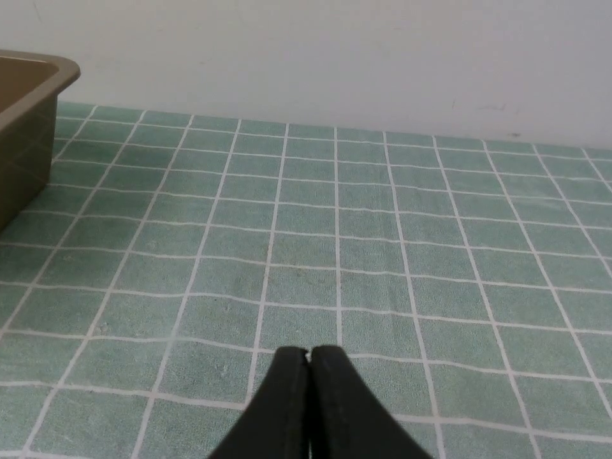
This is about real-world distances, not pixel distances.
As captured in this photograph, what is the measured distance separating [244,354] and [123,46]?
37.2cm

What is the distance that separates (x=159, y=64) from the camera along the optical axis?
57.5 centimetres

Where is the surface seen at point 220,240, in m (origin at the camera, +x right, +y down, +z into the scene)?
(-0.062, 0.008, 0.417)

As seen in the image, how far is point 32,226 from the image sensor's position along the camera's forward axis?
1.363 feet

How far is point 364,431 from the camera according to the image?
0.270ft

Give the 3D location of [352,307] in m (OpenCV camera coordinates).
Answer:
(0.029, 0.050, 0.367)

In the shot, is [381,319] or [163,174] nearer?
[381,319]

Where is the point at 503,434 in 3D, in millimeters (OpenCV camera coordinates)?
(100, 104, 296)

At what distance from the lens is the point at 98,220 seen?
16.82 inches

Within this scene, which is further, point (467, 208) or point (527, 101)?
point (527, 101)

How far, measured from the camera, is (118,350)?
1.062 ft

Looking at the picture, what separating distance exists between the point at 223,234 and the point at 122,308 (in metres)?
0.099

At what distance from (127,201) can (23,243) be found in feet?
0.275

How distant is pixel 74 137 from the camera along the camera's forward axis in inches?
21.17

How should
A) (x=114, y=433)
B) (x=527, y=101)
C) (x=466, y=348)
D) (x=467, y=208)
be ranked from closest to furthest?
(x=114, y=433) < (x=466, y=348) < (x=467, y=208) < (x=527, y=101)

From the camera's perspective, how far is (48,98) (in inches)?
14.95

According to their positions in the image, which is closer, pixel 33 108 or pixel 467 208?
pixel 33 108

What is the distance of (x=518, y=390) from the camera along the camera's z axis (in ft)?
1.051

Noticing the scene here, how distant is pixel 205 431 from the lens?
0.284 meters

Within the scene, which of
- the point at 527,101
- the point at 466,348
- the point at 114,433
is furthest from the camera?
the point at 527,101

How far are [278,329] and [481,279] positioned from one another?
150mm

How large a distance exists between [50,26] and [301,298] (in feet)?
1.254

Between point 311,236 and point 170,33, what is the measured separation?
26.6 cm
